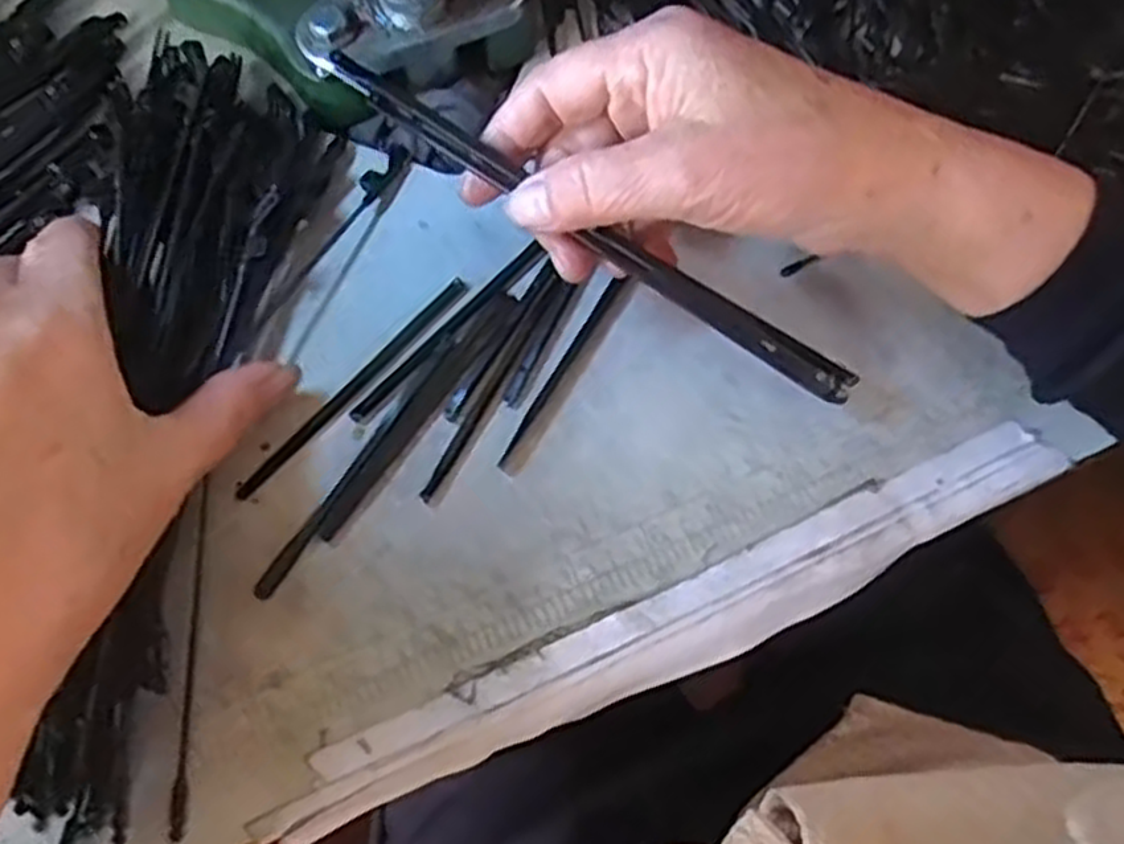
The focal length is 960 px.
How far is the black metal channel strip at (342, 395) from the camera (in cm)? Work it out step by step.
Edge pixels: (236, 499), (464, 282)
Actual span ≈ 10.2 cm
Span in the image = sqrt((464 - 236)^2 + (499 - 282)^2) = 315 px
Depth = focal length * actual span / span in the image = 960 * 10.2 / 315 = 31.1 cm
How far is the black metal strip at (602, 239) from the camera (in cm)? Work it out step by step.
Edge pixels: (323, 65), (848, 392)
Actual span ≈ 18.9 cm
Span in the image = sqrt((848 - 323)^2 + (392 - 65)^2) = 619 px
Depth = focal length * actual span / span in the image = 960 * 18.9 / 619 = 29.3 cm
